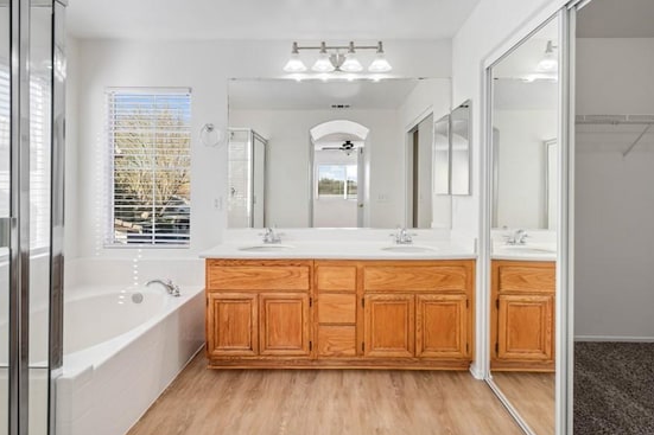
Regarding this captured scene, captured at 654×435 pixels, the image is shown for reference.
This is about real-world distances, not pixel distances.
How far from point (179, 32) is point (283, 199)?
4.94 ft

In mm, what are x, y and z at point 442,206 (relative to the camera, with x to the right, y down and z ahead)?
(932, -88, 3485)

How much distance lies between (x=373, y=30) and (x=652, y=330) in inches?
104

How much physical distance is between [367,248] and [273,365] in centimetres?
107

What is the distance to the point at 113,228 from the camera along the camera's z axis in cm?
363

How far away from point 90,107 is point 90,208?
821 mm

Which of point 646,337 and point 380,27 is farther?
point 380,27

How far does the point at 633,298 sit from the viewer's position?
244cm

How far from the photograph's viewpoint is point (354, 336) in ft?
9.71

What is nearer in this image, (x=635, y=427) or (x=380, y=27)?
(x=635, y=427)

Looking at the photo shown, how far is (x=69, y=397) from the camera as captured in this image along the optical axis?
1.87 meters

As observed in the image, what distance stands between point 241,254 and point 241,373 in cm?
80

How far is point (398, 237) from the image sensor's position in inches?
137

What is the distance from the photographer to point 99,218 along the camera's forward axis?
360 cm

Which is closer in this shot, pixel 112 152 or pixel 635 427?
pixel 635 427

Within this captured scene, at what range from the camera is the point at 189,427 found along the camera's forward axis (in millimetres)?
2295

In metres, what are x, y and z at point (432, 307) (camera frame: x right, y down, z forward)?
(0.71, 0.61, 2.92)

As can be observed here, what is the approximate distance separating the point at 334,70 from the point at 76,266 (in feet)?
8.53

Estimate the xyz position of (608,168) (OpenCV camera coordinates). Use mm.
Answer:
(1614, -279, 2441)

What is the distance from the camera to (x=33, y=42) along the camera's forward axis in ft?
5.66

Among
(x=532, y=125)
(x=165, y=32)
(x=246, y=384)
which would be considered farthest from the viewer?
(x=165, y=32)

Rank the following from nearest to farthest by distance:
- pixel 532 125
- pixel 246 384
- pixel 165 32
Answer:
pixel 532 125
pixel 246 384
pixel 165 32

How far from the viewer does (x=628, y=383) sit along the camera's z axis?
247cm
